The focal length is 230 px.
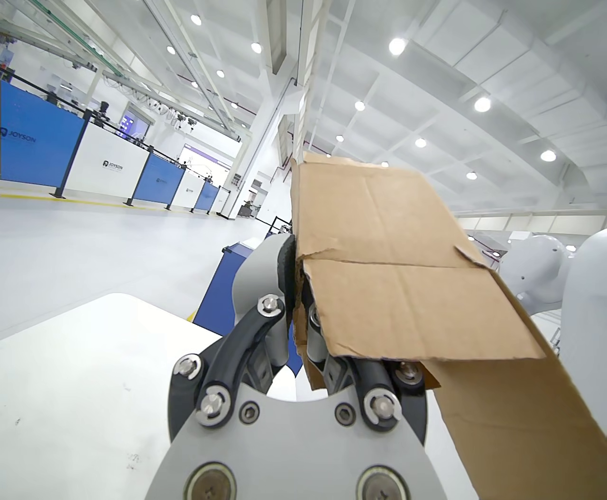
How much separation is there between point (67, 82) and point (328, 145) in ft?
33.421

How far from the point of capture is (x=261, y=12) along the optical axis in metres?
5.068

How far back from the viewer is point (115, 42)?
608.0 cm

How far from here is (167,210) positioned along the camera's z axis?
5.221 m

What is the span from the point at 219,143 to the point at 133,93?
9.808 ft

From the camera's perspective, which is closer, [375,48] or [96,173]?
[96,173]

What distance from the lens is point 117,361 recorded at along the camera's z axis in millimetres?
443

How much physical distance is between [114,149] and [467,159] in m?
10.013

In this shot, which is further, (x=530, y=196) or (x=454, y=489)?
(x=530, y=196)

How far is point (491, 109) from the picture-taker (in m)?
5.922

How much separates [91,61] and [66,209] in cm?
758.1

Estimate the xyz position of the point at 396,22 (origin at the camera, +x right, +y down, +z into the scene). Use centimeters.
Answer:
(255.1, -592.2, 529.1)

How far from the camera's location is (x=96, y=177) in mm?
3152

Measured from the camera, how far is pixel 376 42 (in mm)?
6006

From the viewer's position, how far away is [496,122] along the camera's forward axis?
6124 millimetres

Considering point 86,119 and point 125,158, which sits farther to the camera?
point 125,158

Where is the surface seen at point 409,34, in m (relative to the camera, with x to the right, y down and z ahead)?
(2.905, -5.667, 5.346)
